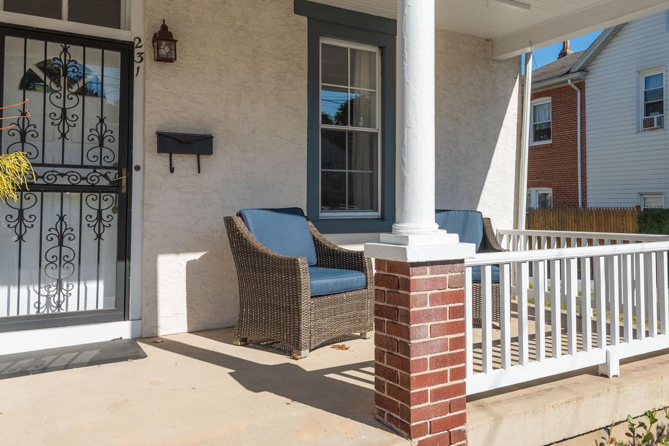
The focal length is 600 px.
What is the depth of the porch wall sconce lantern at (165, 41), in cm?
414.1
